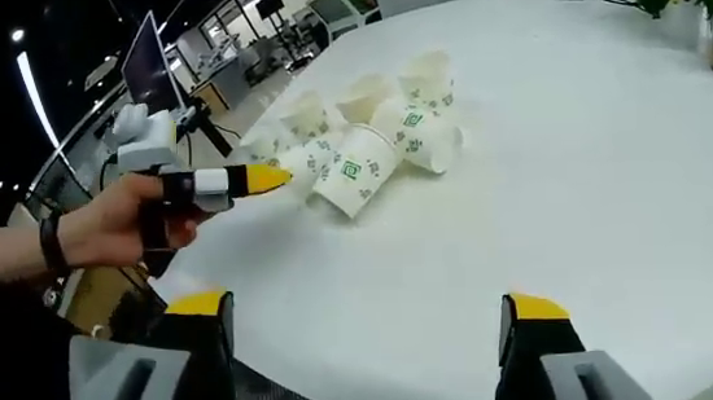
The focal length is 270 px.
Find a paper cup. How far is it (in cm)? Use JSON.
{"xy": [364, 162], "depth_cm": 26.0}
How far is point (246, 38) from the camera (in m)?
4.871
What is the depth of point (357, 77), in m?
0.613
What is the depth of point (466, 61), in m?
0.452
